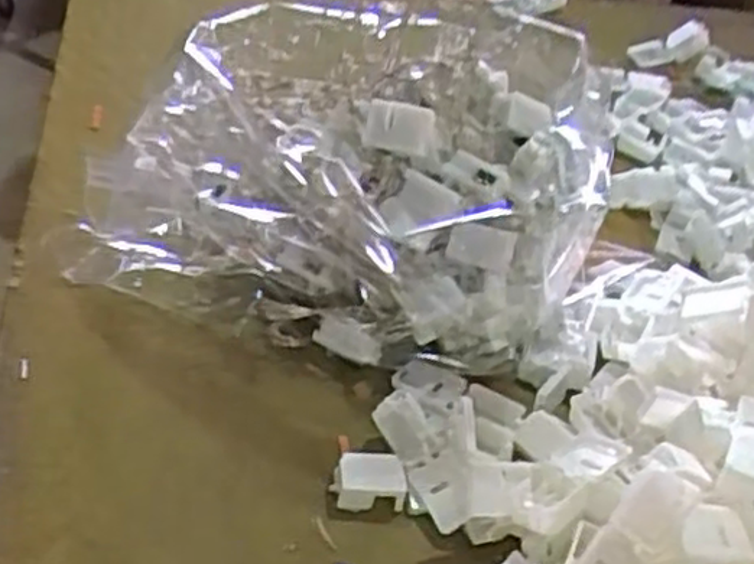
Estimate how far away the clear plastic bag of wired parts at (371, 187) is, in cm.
46.1
